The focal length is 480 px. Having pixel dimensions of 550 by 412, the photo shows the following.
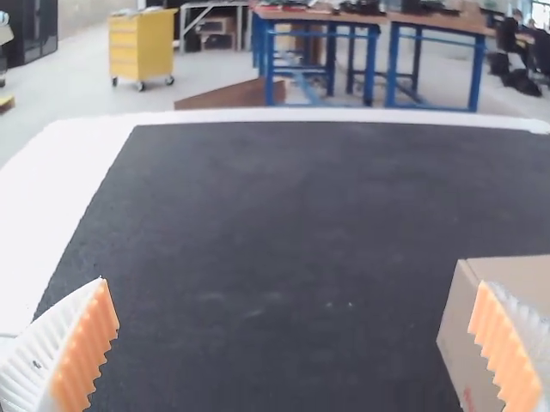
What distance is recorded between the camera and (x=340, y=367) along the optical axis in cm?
35.8

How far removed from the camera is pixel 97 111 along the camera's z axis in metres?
3.81

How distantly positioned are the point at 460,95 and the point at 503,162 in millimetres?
3985

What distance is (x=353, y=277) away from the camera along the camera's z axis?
1.554ft

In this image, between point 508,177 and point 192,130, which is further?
point 192,130

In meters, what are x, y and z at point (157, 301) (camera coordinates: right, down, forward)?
(-0.129, 0.081, 0.420)

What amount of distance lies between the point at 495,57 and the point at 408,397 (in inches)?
275.29

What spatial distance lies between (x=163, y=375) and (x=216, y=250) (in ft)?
0.63

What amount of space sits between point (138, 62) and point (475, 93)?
3.24 m

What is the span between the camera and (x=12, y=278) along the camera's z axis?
0.44 metres

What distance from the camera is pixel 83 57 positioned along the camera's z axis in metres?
6.50

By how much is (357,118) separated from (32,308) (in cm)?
79.0

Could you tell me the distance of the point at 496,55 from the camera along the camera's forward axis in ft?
20.17

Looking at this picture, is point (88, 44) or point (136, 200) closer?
point (136, 200)

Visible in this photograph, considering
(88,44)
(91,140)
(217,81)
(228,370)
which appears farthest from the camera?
(88,44)

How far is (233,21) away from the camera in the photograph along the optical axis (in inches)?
258.03

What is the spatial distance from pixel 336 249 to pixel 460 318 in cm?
20.8

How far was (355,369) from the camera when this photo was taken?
14.03 inches

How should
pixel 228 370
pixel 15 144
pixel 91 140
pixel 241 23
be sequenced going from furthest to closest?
pixel 241 23
pixel 15 144
pixel 91 140
pixel 228 370

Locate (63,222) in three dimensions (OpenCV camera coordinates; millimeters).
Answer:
(-309, 11, 559)

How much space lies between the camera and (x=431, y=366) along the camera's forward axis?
358mm

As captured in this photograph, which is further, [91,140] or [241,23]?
[241,23]

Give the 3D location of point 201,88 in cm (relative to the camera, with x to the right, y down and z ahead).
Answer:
(-95.4, -126.7, 455.1)
